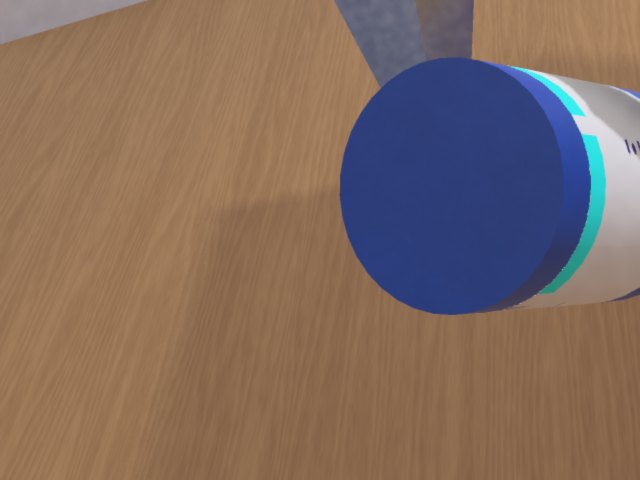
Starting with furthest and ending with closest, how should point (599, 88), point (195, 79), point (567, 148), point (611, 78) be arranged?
point (195, 79) > point (611, 78) > point (599, 88) > point (567, 148)

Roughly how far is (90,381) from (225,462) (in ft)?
1.194

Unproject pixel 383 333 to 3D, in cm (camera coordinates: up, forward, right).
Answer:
(-14.0, 226.9, 9.5)

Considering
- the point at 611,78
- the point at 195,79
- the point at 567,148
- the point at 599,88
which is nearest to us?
the point at 567,148

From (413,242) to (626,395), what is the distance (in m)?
1.671

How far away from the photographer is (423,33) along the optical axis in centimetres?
44.1

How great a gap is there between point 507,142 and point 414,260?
0.039m

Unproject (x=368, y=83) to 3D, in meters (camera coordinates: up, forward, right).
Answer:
(0.311, 3.003, 0.096)

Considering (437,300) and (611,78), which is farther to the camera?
(611,78)

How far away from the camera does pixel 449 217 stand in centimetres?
37.5

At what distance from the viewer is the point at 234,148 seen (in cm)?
292.8

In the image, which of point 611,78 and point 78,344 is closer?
point 78,344

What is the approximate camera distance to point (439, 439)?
2.027 metres

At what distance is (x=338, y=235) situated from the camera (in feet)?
8.349

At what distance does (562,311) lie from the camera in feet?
7.184

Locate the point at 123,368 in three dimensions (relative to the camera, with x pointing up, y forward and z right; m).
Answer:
(-0.203, 2.388, -0.310)

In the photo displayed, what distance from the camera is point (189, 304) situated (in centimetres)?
249.3

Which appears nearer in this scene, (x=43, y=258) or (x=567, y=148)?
(x=567, y=148)

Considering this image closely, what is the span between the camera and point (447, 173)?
375mm

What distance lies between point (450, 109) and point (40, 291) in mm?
2358

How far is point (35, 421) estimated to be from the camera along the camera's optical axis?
233.2 centimetres

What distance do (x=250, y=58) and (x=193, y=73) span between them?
0.425 feet

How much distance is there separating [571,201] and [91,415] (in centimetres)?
200.3
